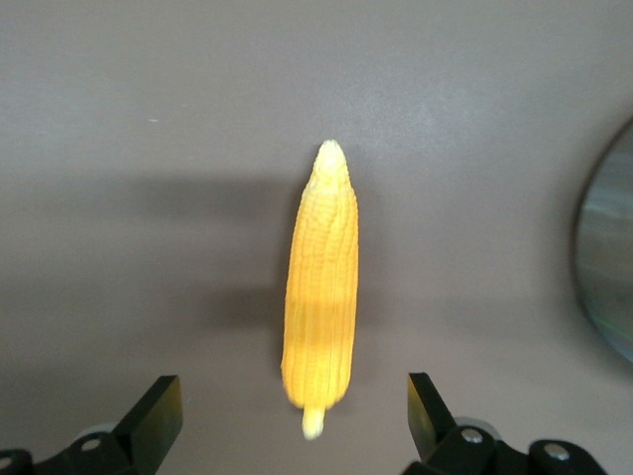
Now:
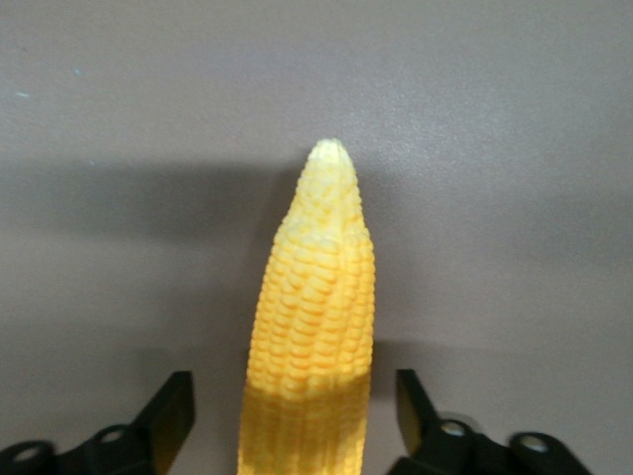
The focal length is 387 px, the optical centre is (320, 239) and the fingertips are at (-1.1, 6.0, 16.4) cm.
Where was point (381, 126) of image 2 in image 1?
[360, 130]
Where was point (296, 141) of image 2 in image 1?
[310, 142]
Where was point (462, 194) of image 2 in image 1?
[410, 168]
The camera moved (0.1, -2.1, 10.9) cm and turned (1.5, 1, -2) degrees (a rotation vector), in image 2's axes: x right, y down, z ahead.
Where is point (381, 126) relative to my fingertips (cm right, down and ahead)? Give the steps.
In image 1: (360, 130)
Lens distortion: small
With the camera's turn undone = (360, 130) rotated by (-1.5, -1, 2) degrees = (357, 142)
Shift in x = 357 - 381 = -24 px
Pixels from centre = 357 - 320 = 37 px
Depth = (focal length * move right - pixels from centre * move ahead) / shift = (387 * 0.1 - 37 * 10.9) / (-24) = (38.7 - 403.3) / (-24) = -364.6 / (-24) = 15.2 cm
Right of the camera = (x - centre x) * depth / focal length = (381 - 320) * 15.2 / 387 = 2.4 cm
Down from the camera = (y - centre y) * depth / focal length = (126 - 239) * 15.2 / 387 = -4.4 cm
Offset = (right, down, depth) - fingertips = (2.4, -4.4, 15.2) - (-1.1, 6.0, 16.4) = (3.5, -10.4, -1.2) cm
Between the fingers? no
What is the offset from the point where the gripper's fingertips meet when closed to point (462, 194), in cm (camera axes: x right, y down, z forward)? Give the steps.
In image 1: (410, 168)
Lens distortion: small
With the camera's turn undone = (410, 168) rotated by (-1.5, -1, 2) degrees = (405, 182)
Shift in x = 405 - 462 = -57 px
Pixels from centre = 405 - 320 = 85 px
Depth = (focal length * move right - pixels from centre * move ahead) / shift = (387 * 0.1 - 85 * 10.9) / (-57) = (38.7 - 926.5) / (-57) = -887.8 / (-57) = 15.6 cm
Right of the camera = (x - centre x) * depth / focal length = (462 - 320) * 15.6 / 387 = 5.7 cm
Down from the camera = (y - centre y) * depth / focal length = (194 - 239) * 15.6 / 387 = -1.8 cm
Offset = (right, down, depth) - fingertips = (5.7, -1.8, 15.6) - (-1.1, 6.0, 16.4) = (6.8, -7.8, -0.8) cm
Between the fingers? no
